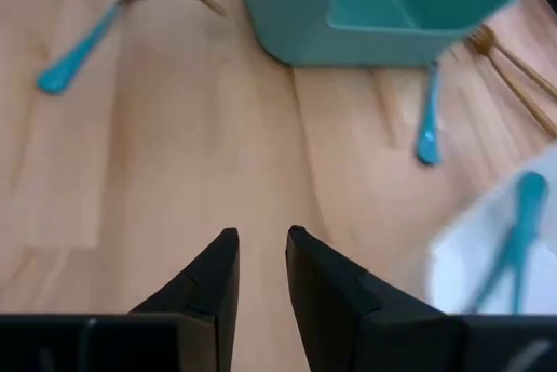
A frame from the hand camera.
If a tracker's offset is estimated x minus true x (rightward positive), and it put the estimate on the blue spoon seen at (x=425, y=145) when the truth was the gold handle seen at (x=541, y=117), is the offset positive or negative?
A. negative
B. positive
A

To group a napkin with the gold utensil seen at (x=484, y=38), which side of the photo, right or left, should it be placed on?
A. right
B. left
A

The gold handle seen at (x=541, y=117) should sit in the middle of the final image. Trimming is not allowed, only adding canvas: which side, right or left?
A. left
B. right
B

